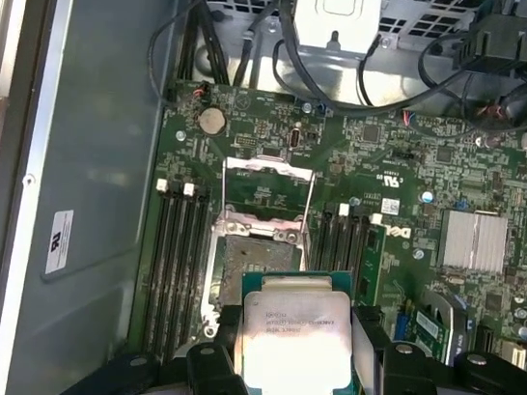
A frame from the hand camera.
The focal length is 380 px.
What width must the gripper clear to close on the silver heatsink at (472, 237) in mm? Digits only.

46

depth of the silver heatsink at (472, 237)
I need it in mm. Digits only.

281

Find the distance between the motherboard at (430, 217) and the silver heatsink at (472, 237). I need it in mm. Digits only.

32

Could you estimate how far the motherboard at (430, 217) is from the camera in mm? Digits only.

292

